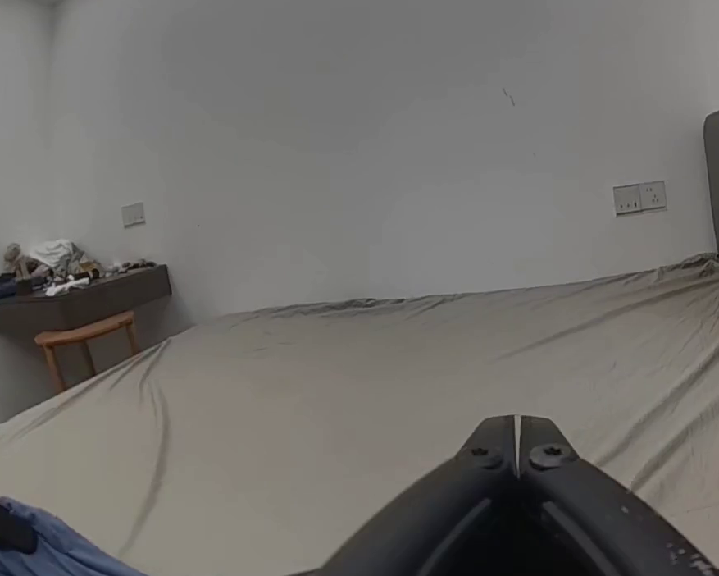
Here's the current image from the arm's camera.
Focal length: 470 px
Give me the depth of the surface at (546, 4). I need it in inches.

49.4 inches

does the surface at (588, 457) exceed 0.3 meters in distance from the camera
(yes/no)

yes

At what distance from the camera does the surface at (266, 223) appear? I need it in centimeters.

185.8 centimeters

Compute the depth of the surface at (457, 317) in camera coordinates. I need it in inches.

53.0 inches

